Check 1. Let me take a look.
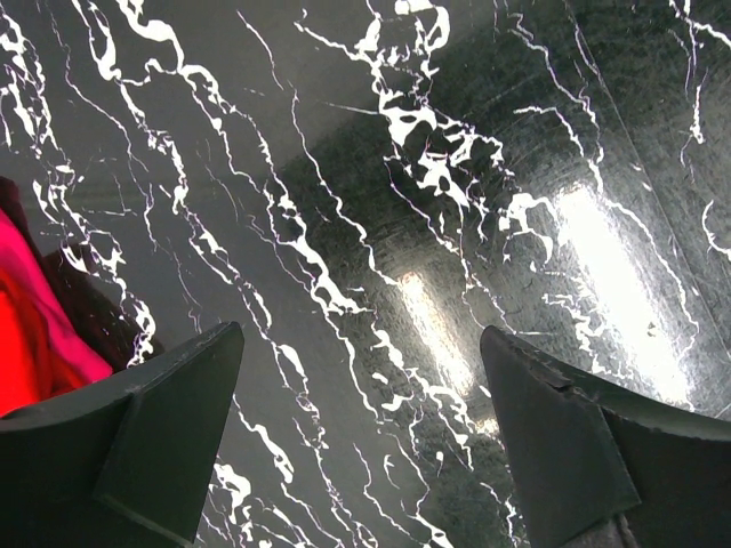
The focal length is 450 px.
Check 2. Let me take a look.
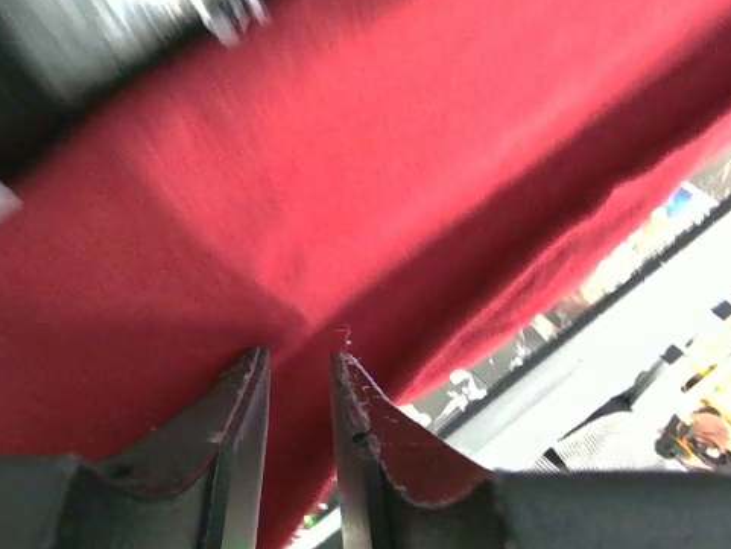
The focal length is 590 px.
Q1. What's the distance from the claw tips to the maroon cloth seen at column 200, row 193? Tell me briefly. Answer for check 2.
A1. 59 millimeters away.

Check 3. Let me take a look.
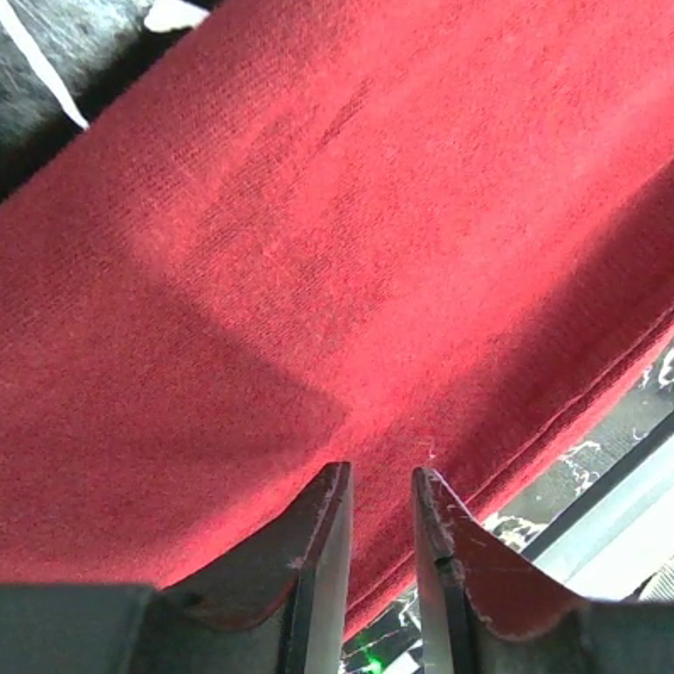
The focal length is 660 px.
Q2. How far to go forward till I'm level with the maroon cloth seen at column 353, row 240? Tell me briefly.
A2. About 15 millimeters, forward only.

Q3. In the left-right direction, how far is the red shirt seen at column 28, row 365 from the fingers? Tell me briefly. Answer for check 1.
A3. About 245 millimeters left.

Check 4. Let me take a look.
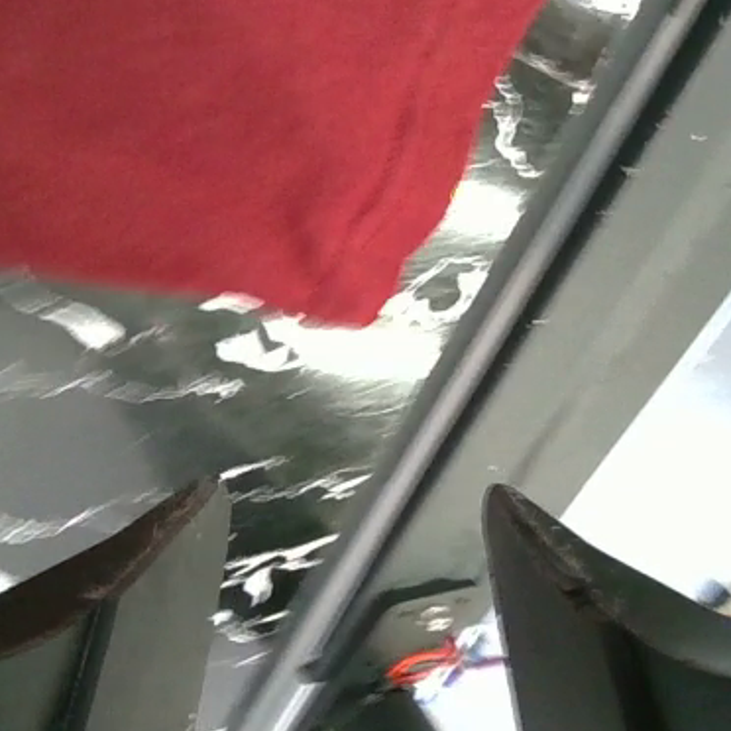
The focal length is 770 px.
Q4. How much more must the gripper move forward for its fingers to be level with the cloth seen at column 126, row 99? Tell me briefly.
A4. 57 millimeters.

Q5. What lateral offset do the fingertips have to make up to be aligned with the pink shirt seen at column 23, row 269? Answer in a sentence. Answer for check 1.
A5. I'd say 274 millimeters left.

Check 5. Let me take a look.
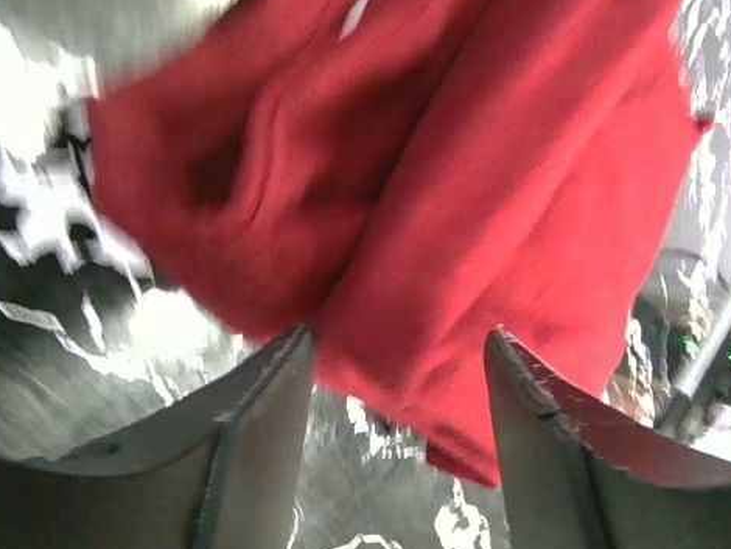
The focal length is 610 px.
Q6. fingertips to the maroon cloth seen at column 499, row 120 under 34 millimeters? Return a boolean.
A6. False

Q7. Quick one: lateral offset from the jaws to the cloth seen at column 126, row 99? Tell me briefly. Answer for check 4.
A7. Just about 44 millimeters left.

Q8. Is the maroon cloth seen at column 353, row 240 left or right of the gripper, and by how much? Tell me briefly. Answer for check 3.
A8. 4 millimeters left or so.

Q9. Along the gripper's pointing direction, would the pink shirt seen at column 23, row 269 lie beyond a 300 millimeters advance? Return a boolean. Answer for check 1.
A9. False

